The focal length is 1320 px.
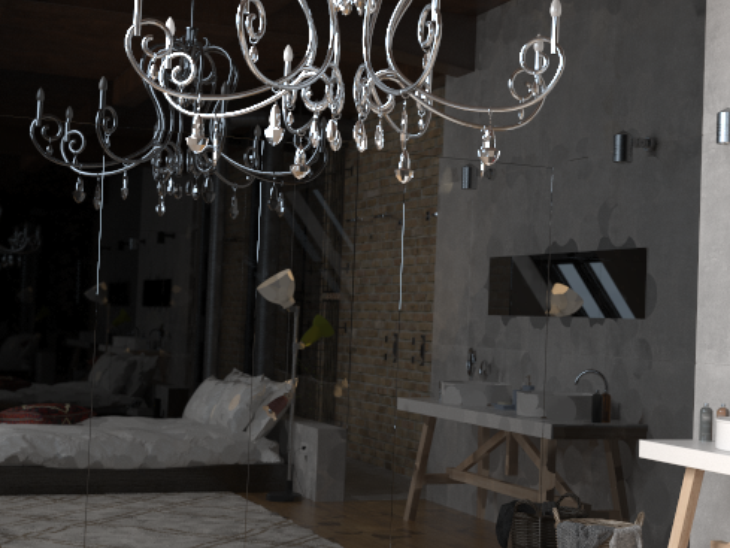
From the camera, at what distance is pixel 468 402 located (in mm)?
6000

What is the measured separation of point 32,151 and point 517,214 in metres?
2.17

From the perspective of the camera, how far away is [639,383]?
6325 millimetres

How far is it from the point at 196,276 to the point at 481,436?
4.93 ft

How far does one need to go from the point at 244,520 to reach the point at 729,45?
3.19 metres

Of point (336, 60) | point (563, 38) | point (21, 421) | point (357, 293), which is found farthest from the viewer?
point (563, 38)

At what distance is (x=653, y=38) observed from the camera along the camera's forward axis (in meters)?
6.39

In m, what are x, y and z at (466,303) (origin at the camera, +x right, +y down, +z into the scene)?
(0.46, 0.14, 6.01)

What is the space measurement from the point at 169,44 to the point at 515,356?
8.16 feet

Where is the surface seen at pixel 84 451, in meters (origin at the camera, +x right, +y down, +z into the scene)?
(-1.12, 0.71, 5.40)

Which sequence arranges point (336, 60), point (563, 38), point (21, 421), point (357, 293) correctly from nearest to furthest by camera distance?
point (336, 60) < point (21, 421) < point (357, 293) < point (563, 38)

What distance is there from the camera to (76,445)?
17.7ft

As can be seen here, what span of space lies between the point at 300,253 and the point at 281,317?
29 centimetres

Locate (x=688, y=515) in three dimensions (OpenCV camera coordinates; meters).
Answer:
(1.40, 1.04, 5.64)

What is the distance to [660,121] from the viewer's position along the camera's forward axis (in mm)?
6395

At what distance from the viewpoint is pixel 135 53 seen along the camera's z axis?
18.0ft

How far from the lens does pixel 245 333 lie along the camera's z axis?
18.5ft

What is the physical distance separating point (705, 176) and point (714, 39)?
0.68 metres

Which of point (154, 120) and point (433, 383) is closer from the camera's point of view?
point (154, 120)

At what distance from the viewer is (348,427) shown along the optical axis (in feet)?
19.0

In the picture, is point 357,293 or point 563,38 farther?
point 563,38

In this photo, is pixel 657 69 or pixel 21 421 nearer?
pixel 21 421

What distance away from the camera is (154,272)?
18.1 feet
